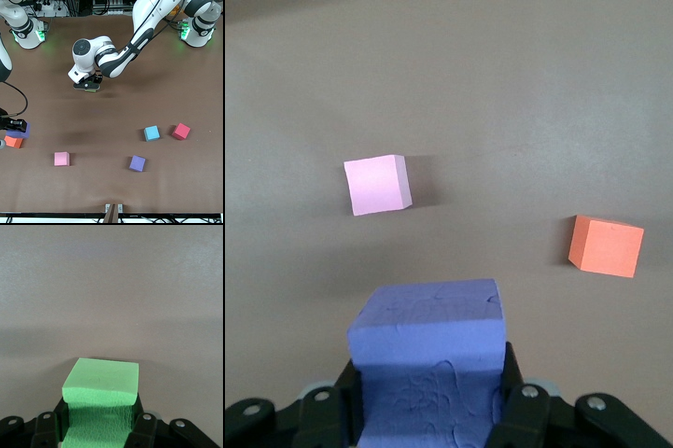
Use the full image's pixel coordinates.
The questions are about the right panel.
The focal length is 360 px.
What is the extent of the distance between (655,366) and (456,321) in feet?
1.56

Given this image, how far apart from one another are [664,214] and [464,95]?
29.6 centimetres

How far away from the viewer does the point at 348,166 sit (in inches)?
16.21

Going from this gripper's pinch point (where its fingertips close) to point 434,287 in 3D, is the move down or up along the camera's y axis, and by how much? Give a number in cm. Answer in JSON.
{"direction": "up", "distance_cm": 3.3}

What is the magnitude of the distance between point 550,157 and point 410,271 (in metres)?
0.23

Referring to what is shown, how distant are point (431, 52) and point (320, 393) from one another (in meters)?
0.42

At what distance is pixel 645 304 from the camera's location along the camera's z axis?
46.7 centimetres

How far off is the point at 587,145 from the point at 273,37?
41.9 centimetres

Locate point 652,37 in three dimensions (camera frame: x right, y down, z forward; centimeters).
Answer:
(24.6, -22.5, 42.5)

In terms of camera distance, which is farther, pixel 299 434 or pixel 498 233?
pixel 498 233

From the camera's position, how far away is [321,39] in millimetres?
454

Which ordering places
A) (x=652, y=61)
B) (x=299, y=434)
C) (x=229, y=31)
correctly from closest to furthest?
(x=299, y=434), (x=652, y=61), (x=229, y=31)

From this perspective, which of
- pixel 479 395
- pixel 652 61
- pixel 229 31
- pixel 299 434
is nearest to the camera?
pixel 299 434

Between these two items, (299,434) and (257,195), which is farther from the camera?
(257,195)

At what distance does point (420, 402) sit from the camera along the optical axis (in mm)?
127

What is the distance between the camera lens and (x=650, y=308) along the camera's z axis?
467 mm

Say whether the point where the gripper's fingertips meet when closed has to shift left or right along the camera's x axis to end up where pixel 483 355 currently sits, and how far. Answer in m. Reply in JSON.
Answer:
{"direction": "right", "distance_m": 0.018}

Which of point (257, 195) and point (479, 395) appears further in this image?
point (257, 195)

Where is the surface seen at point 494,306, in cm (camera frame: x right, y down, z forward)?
(1.7, 3.1, 13.3)

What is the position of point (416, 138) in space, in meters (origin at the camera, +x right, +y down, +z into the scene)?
(-0.041, -0.109, 0.461)

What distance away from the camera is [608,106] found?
43.9cm

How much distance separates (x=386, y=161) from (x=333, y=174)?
0.10 m

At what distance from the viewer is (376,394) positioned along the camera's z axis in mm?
130

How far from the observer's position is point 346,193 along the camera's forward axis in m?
0.48

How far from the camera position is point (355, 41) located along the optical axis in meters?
0.45

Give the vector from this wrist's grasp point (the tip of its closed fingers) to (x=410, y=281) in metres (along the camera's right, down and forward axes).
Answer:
(-0.044, 0.016, 0.321)

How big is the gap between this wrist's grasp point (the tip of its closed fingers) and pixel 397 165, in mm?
289
